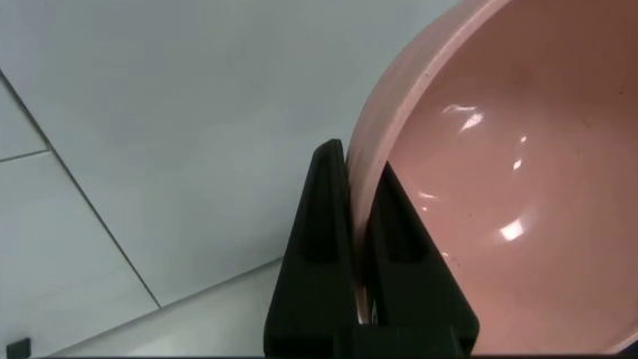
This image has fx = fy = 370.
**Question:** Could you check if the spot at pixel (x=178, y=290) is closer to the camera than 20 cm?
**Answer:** no

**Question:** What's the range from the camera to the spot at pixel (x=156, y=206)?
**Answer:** 31.6 cm

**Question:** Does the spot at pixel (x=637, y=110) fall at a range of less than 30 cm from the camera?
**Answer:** yes

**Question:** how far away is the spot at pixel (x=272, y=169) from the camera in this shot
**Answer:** 35.6 cm

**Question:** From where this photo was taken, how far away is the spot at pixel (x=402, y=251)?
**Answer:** 8.0 cm

